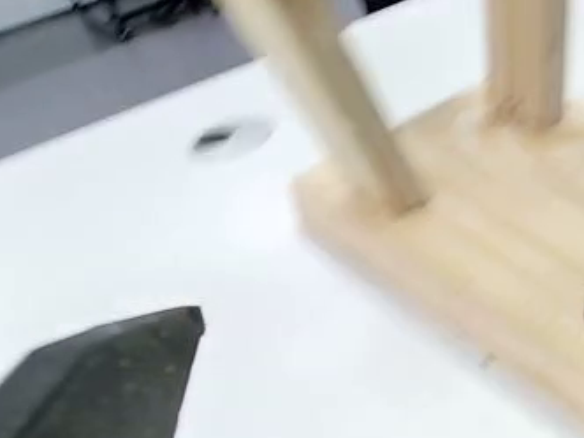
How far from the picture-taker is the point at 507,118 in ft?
0.951

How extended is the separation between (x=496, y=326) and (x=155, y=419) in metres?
0.137

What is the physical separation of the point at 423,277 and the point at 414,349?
3.0 cm

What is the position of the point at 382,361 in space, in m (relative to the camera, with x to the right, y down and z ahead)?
(0.037, 0.058, 0.209)

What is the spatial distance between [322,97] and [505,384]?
0.127 m

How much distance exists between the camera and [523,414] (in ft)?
0.569

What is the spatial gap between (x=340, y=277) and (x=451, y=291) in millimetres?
73

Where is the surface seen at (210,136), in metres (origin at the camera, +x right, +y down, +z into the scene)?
(-0.062, -0.063, 0.439)

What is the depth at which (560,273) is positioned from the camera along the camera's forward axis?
18.9 centimetres

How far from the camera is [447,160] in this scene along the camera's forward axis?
27.1 centimetres

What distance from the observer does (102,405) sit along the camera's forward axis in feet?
0.234

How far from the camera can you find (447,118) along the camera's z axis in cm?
30.8

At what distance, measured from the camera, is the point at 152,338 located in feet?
0.280

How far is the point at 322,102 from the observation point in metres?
0.210

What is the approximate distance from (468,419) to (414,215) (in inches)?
3.81

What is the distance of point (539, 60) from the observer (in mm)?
258

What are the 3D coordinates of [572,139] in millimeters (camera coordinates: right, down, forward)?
(139, -39, 259)
